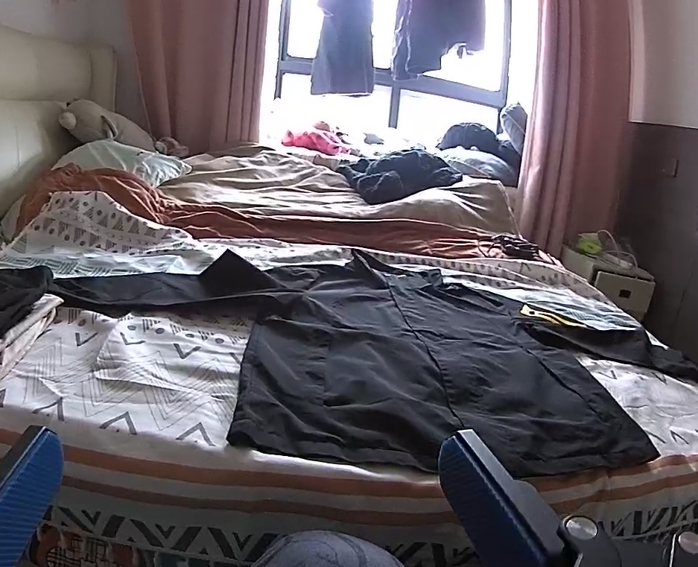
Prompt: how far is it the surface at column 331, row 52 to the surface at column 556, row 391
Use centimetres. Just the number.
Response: 206.2

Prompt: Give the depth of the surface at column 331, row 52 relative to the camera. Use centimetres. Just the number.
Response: 215.0

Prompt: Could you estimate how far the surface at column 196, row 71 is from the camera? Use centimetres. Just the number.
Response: 177.9

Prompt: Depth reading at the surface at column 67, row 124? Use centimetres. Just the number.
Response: 127.9

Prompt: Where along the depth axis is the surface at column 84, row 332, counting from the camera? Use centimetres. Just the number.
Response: 56.4

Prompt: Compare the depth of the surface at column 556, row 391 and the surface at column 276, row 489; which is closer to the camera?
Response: surface at column 276, row 489

